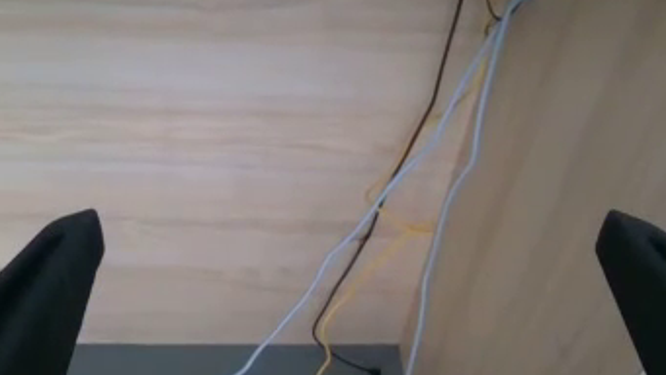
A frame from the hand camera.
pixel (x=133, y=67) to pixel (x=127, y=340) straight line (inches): 23
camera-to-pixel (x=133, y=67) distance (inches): 32
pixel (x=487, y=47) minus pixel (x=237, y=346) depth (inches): -15
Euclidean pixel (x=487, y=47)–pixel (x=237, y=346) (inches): 27
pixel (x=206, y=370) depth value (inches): 45
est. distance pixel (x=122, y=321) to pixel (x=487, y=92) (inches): 29
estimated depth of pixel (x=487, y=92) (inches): 33
